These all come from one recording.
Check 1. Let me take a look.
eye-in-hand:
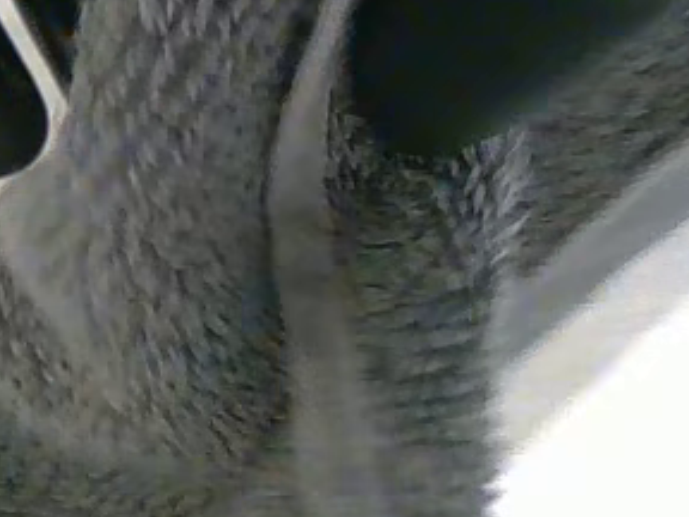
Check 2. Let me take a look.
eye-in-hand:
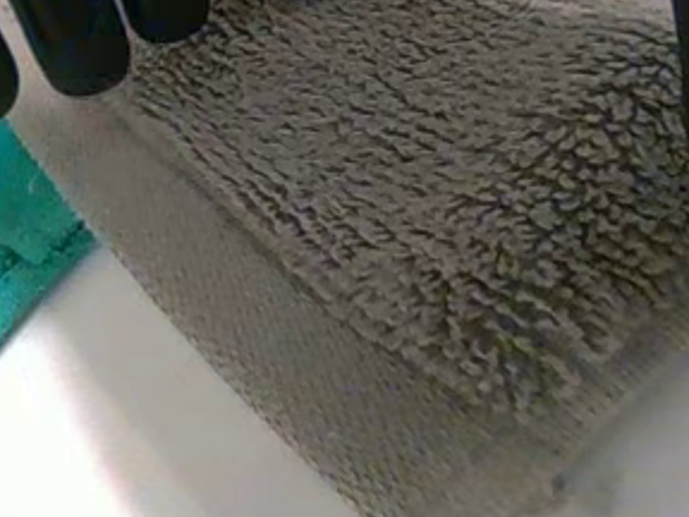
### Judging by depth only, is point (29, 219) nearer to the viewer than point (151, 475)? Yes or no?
No.

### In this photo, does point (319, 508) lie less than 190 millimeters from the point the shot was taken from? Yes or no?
Yes.

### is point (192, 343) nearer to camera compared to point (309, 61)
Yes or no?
Yes.

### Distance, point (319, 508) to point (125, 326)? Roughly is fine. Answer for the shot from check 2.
42 millimeters.

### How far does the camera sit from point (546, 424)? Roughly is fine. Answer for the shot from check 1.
797 millimeters.

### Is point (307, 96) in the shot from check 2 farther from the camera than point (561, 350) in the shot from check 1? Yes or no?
No.

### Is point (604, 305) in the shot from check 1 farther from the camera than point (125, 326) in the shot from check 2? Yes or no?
Yes.

